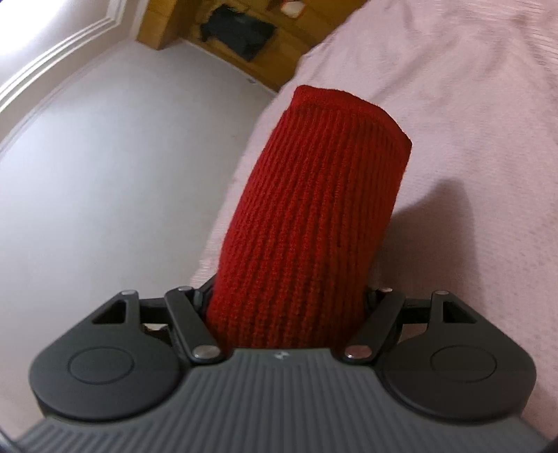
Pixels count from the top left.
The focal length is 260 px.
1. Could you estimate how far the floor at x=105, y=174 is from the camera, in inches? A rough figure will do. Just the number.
69
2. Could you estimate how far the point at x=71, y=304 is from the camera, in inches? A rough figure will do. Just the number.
52
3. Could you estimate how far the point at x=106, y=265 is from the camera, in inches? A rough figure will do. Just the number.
62
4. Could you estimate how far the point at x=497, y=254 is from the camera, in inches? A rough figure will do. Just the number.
5
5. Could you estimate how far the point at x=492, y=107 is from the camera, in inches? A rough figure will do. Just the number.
7
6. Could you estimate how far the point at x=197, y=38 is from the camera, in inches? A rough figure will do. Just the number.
108
